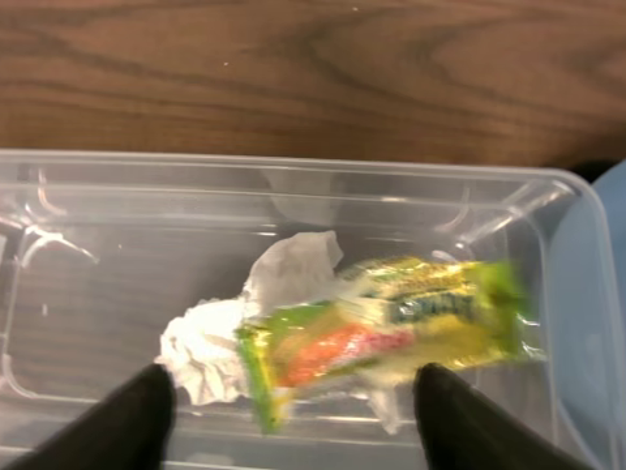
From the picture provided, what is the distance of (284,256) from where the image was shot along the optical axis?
246mm

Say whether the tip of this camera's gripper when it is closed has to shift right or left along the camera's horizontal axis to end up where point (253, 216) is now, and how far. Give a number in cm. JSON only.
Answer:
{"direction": "left", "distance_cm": 3.3}

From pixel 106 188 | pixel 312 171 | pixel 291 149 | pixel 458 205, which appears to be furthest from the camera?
pixel 291 149

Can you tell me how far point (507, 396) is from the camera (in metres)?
0.251

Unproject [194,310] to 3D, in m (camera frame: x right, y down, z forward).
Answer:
(-0.062, 0.039, 0.219)

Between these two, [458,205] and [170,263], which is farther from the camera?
[170,263]

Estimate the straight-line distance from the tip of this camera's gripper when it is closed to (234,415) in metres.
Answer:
0.177

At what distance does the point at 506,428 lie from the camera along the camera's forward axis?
0.066m

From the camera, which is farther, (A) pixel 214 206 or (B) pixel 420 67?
(B) pixel 420 67

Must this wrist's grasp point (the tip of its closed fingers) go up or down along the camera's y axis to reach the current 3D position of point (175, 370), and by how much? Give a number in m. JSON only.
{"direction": "down", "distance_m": 0.038}

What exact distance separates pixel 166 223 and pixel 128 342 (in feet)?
0.258

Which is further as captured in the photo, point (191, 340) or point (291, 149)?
point (291, 149)

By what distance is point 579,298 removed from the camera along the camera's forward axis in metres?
0.173

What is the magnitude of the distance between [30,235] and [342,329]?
8.83 inches

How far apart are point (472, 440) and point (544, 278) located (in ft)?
0.496

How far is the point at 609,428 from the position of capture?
0.503 feet

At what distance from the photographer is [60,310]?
263 millimetres

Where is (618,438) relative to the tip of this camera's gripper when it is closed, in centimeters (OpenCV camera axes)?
(11.2, 3.6, 5.6)

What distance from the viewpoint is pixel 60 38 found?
0.306 m

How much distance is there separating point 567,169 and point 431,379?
250mm

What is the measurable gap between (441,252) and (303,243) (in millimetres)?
88

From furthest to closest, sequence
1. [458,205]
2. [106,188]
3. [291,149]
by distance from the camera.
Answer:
[291,149]
[106,188]
[458,205]

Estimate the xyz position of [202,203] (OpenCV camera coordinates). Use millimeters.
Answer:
(-72, -21, 273)

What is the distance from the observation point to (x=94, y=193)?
26.8 cm

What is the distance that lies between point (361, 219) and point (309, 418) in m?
0.125

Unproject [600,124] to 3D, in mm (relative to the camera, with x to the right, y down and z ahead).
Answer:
(190, -73, 288)

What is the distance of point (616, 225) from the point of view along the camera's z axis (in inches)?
10.71
